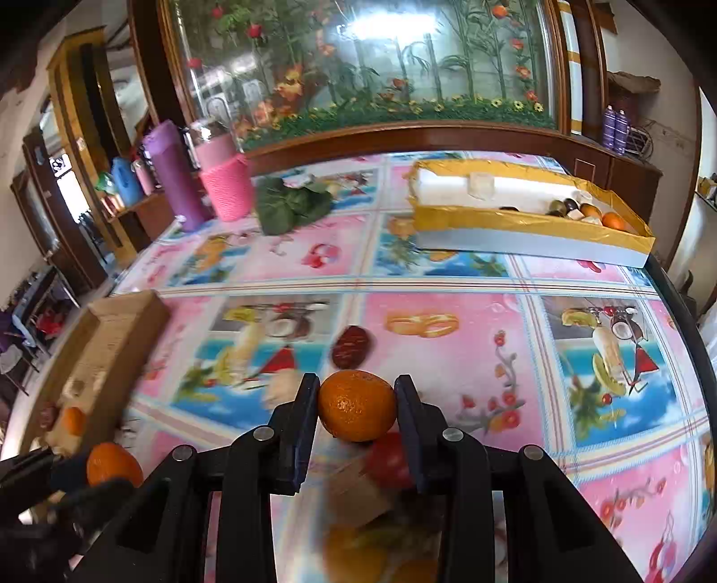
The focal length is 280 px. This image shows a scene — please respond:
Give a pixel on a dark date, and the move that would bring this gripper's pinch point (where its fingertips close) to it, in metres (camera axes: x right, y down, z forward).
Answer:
(351, 346), offset (-0.003, -0.013, 0.042)

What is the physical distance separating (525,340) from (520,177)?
289 millimetres

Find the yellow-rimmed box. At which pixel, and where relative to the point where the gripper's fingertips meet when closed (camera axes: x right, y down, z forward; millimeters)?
(529,224), offset (152, -110, 68)

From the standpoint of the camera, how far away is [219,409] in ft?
0.56

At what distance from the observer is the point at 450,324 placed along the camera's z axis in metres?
0.19

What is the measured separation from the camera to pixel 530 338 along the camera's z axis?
0.17 metres

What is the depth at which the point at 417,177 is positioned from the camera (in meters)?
0.34

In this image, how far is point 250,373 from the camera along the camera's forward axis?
0.19 m

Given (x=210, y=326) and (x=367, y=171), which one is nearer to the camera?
(x=210, y=326)

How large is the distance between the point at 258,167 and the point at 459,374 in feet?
4.48

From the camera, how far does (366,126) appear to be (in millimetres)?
993

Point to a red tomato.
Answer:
(388, 460)

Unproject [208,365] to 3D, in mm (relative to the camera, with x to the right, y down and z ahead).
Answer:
(-121, 46, 203)

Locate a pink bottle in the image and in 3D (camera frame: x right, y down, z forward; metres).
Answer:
(223, 180), at (-0.205, -0.202, 0.361)

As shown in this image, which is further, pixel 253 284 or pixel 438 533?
pixel 253 284

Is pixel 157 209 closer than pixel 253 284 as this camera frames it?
No

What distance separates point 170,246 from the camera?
0.42 metres

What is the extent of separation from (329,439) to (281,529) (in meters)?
0.06

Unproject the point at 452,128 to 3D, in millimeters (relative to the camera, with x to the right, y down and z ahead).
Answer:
(407, -750, 906)

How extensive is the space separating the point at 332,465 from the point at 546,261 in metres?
0.25

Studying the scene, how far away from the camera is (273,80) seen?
0.89 meters
